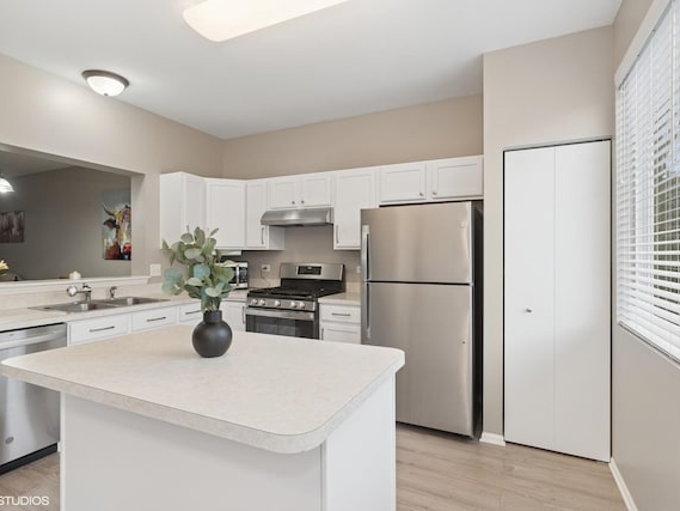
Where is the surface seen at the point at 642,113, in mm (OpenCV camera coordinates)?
(1524, -718, 1963)

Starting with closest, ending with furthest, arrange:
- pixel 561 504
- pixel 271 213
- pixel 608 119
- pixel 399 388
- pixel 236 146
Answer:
pixel 561 504 < pixel 608 119 < pixel 399 388 < pixel 271 213 < pixel 236 146

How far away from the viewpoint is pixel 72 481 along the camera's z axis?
143 centimetres

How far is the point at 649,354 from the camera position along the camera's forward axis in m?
1.75

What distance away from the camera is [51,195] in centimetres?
582

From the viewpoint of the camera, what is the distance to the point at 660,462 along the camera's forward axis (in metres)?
1.63

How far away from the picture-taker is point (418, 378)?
112 inches

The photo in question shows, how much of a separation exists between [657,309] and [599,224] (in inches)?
31.3

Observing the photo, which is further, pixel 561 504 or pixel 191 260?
pixel 561 504

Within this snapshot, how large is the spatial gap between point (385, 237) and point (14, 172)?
644 centimetres

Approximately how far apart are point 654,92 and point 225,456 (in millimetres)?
2312

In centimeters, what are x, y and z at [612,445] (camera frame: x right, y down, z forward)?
(167, 117, 239)

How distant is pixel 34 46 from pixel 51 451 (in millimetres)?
2738

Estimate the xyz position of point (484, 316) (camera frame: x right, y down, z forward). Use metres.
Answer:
(1.02, 0.43, 2.72)

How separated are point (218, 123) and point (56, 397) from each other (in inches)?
117

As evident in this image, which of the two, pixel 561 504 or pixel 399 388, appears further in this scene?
pixel 399 388

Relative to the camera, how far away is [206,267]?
4.58 ft

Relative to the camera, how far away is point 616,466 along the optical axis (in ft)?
7.53

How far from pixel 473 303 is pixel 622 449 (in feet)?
3.74

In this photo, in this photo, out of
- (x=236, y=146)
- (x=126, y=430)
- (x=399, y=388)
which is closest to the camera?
(x=126, y=430)

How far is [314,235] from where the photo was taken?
13.7ft

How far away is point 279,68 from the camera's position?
2.96m

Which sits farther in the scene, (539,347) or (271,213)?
(271,213)
